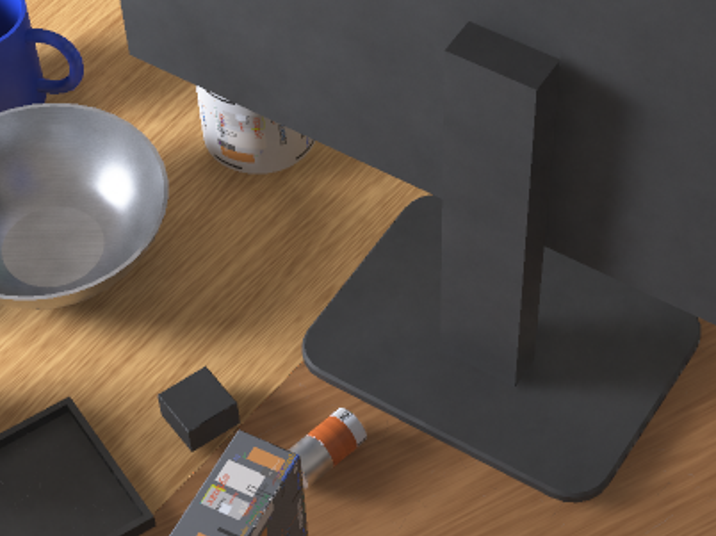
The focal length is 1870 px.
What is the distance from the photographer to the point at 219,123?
50.09 inches

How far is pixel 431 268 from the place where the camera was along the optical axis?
4.072 feet

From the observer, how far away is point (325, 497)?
3.763ft

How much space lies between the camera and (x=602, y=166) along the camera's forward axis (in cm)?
102.4

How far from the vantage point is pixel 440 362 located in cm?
119.4

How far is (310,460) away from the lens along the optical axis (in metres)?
1.135

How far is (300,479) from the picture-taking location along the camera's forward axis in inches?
39.13
